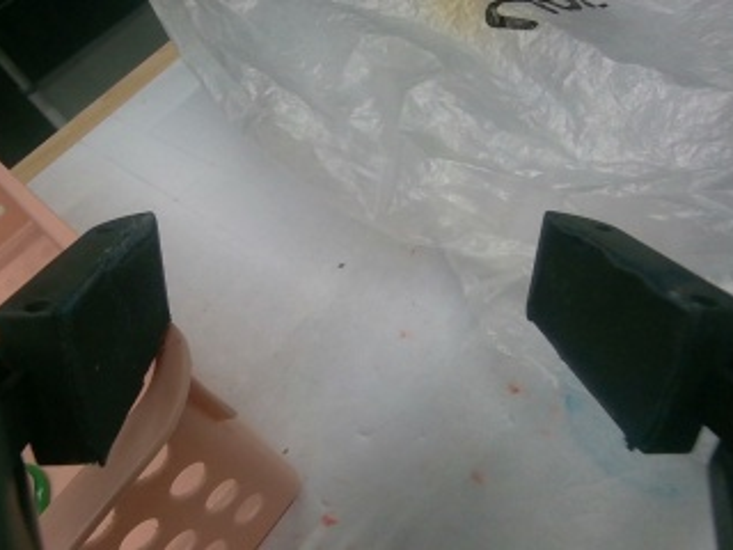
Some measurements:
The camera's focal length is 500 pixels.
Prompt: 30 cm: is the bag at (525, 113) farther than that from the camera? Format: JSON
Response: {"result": false}

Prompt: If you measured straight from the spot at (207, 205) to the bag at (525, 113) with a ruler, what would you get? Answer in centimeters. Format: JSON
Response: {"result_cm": 16.0}

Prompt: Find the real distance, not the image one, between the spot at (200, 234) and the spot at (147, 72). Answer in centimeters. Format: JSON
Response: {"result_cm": 27.4}

